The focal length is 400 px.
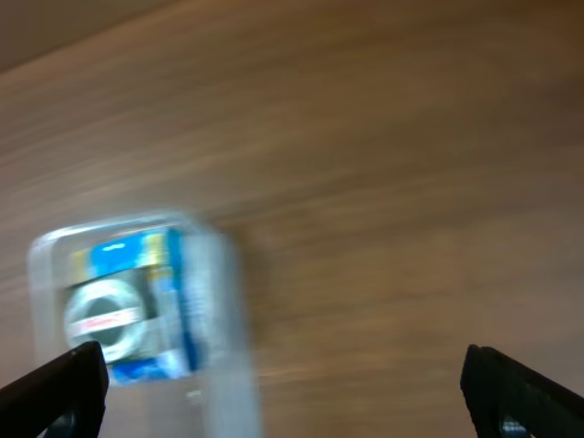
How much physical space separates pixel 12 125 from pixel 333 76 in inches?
14.26

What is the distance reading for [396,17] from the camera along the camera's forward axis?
358 mm

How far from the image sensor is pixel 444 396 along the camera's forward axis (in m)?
0.317

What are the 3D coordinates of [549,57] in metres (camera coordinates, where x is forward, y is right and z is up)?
(0.326, 0.216, 0.135)

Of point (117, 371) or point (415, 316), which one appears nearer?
point (117, 371)

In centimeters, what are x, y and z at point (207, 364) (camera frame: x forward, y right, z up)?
(36.2, -7.7, -13.3)

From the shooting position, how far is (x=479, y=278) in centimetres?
32.0

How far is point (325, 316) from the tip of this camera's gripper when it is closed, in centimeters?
25.7

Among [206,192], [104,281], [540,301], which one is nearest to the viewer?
[104,281]

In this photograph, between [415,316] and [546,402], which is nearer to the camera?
[546,402]

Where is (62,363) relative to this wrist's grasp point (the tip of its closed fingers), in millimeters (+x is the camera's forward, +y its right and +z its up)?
(-17, -46, 6)

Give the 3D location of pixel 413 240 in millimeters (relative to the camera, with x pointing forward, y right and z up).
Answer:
(335, 103, -18)

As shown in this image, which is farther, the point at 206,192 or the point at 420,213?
the point at 206,192

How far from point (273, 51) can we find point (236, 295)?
235 millimetres

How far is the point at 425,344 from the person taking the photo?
1.064ft

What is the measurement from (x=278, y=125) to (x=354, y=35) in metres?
0.110

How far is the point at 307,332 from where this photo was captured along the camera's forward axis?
34.7 centimetres

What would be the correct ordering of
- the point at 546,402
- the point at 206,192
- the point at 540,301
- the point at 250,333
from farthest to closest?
the point at 206,192
the point at 250,333
the point at 540,301
the point at 546,402

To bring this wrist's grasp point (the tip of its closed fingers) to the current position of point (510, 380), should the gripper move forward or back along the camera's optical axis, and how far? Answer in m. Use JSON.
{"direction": "back", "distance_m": 0.019}

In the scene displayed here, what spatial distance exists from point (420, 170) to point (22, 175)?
16.43 inches

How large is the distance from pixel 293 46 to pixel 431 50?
127 mm

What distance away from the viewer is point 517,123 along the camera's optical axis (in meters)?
0.326

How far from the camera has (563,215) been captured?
311 mm

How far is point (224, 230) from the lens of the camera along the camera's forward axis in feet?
1.226

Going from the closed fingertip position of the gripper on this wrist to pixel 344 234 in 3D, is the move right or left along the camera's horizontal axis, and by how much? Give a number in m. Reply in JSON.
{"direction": "right", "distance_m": 0.046}

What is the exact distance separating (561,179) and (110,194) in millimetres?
414

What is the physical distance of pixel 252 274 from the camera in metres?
0.363
